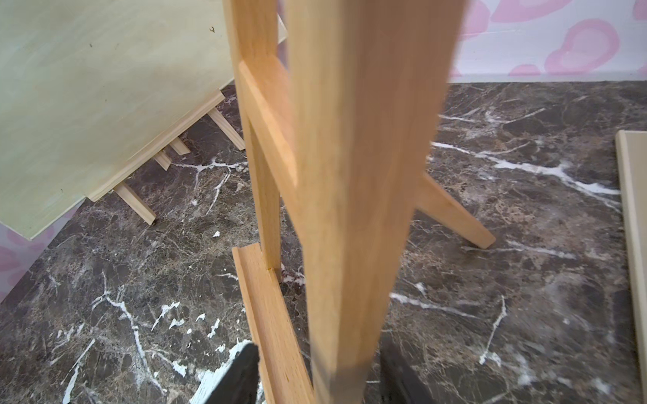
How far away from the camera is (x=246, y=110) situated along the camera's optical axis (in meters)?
0.120

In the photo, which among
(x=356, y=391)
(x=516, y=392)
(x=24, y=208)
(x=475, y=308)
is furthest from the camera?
(x=24, y=208)

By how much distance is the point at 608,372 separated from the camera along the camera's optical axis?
17.8 cm

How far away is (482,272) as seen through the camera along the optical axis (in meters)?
0.231

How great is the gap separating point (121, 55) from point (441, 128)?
403 millimetres

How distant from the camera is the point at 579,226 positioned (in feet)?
0.744

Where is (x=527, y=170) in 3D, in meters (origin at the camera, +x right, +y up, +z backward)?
(0.206, 0.030, -0.266)

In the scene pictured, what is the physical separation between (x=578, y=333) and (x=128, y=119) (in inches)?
19.91

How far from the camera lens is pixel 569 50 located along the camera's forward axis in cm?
31.0

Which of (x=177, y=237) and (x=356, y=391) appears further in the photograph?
(x=177, y=237)

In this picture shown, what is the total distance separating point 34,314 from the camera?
1.242 feet

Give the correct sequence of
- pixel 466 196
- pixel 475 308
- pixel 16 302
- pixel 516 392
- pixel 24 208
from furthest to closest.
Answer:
pixel 16 302
pixel 24 208
pixel 466 196
pixel 475 308
pixel 516 392

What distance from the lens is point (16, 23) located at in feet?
0.885

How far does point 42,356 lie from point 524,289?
58.1cm

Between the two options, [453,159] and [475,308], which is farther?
[453,159]

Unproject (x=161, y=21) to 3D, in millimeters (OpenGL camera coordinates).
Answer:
(-201, 209, -318)

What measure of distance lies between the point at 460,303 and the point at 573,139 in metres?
0.199

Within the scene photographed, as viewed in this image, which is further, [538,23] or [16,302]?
[16,302]

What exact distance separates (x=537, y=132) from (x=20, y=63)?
0.572 meters

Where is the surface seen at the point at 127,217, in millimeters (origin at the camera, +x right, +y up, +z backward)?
(-338, -26, -428)

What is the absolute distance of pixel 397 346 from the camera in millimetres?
221

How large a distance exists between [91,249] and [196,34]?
366mm

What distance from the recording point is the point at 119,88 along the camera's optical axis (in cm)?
32.0
